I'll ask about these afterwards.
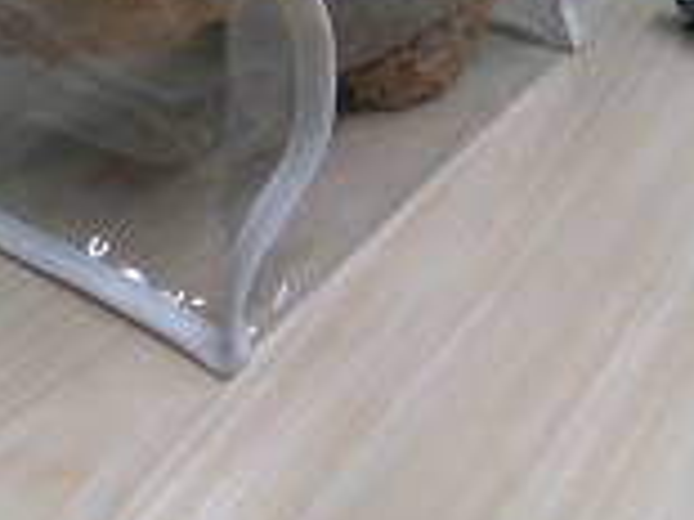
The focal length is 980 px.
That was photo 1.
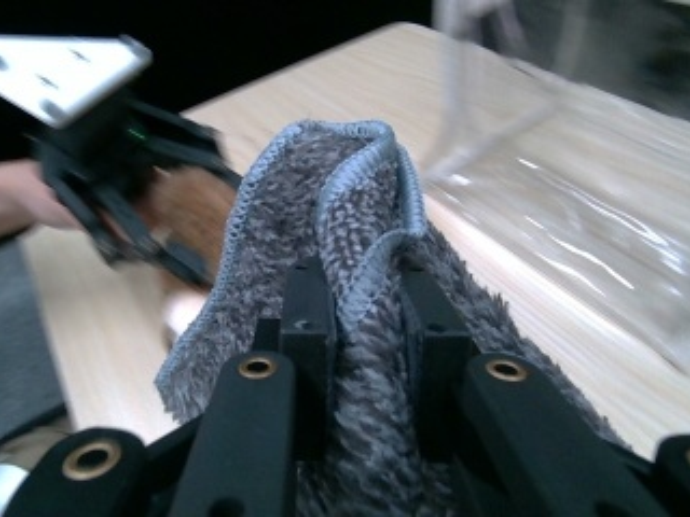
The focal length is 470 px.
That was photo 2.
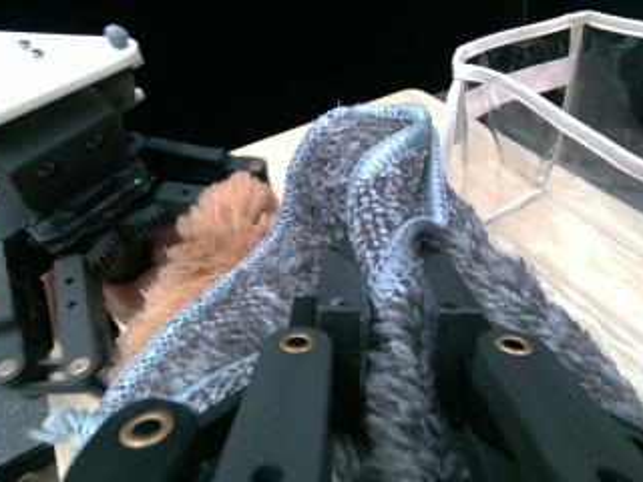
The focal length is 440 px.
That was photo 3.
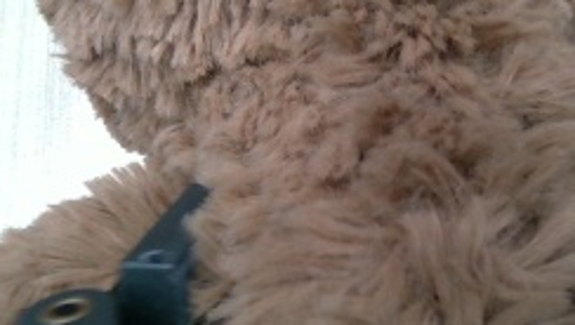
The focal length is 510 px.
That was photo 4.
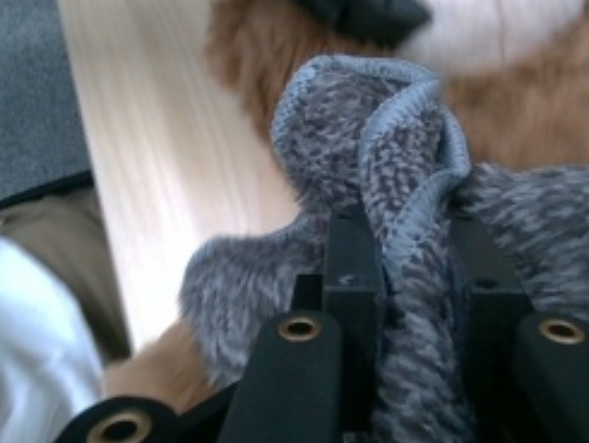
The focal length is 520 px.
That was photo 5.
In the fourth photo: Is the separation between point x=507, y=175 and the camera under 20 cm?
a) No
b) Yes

b)

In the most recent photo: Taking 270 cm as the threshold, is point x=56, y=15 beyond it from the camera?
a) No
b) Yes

a)

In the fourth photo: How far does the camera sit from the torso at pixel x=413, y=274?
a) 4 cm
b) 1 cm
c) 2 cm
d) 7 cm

d)

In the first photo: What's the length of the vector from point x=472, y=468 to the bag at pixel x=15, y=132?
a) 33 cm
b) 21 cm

b)

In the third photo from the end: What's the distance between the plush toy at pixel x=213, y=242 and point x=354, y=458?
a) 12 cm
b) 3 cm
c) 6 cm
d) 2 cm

a)

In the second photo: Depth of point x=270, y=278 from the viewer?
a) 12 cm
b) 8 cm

a)

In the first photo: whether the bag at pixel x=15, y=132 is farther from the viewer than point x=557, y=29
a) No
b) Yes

a)

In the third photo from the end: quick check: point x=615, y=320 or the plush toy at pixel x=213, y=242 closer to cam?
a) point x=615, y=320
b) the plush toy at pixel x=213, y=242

b)

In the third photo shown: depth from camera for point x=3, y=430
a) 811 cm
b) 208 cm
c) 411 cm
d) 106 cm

d)

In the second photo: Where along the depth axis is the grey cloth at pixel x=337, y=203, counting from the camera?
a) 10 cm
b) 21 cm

a)

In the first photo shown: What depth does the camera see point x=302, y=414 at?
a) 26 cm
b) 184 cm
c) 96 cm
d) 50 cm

a)

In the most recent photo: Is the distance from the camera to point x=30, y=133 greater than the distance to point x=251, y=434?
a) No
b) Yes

b)

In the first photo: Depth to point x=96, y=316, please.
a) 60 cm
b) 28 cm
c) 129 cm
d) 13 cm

b)

